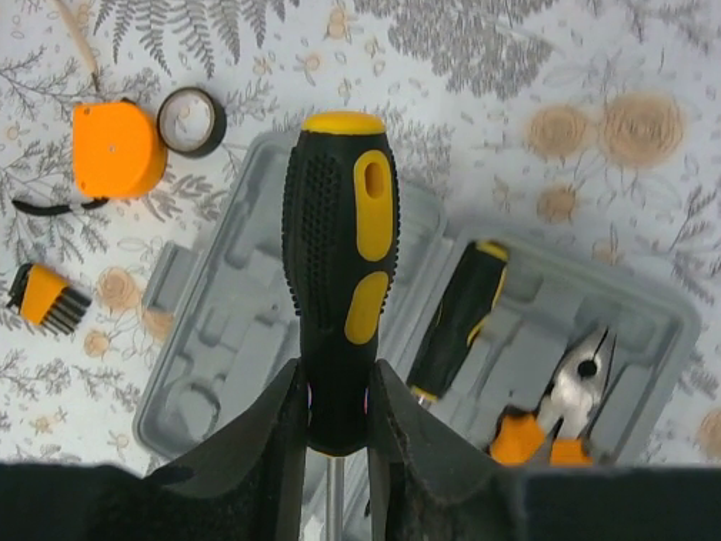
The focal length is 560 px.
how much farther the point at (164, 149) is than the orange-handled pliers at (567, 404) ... 8.1 cm.
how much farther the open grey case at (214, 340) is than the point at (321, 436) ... 19.4 cm.
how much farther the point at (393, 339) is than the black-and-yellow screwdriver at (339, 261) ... 17.6 cm.
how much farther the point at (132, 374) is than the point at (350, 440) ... 21.3 cm.
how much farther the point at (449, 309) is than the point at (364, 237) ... 17.0 cm.
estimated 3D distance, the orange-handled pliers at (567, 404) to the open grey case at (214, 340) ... 19.8 cm.
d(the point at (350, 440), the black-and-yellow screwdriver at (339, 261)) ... 4.9 cm.
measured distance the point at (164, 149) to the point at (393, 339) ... 19.0 cm.
